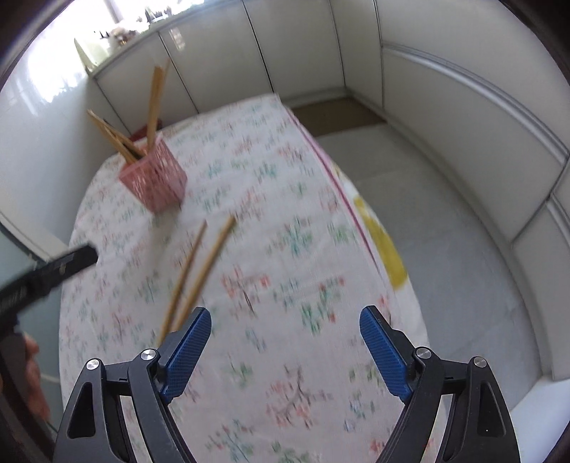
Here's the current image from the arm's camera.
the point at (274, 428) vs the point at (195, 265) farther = point at (195, 265)
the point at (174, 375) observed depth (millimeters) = 66
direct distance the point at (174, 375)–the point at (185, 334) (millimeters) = 23
